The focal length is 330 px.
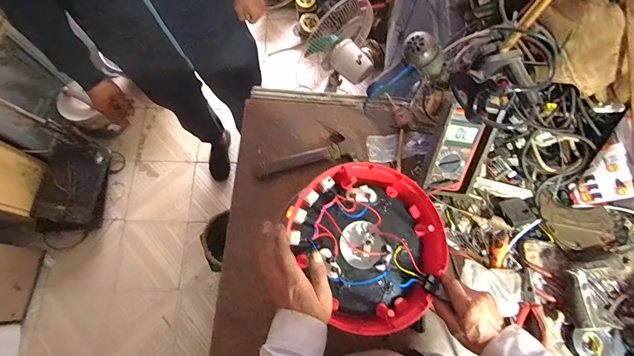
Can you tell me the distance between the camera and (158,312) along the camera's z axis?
4.414ft

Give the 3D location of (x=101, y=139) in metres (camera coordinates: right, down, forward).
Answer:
(-1.002, -0.178, 1.504)

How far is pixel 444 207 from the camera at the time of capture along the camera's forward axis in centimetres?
75.8

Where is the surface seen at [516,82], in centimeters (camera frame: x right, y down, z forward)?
(35.8, -17.1, 61.3)

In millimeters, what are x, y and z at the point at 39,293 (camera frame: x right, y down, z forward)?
(-1137, 473, 1312)

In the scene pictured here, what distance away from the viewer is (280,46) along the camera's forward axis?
182.0 centimetres

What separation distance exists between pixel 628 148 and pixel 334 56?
3.094ft

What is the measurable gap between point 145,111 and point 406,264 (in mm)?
1529

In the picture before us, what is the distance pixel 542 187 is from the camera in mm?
753

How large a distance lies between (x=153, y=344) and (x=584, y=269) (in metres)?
1.430

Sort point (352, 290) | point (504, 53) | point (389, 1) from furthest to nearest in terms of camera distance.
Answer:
1. point (389, 1)
2. point (504, 53)
3. point (352, 290)

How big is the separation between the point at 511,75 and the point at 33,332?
1.797 meters

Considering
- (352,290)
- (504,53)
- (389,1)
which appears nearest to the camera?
(352,290)

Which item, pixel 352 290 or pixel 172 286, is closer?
pixel 352 290

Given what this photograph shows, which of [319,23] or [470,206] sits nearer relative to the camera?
[470,206]

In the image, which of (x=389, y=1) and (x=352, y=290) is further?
(x=389, y=1)

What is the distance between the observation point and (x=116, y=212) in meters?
1.452

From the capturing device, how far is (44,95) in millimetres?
1369

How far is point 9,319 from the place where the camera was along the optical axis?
1.210 m

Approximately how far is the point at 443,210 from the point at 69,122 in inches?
61.44

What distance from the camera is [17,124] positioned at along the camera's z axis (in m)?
1.286

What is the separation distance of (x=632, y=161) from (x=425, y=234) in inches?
18.36

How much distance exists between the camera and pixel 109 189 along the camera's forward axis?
147.8cm
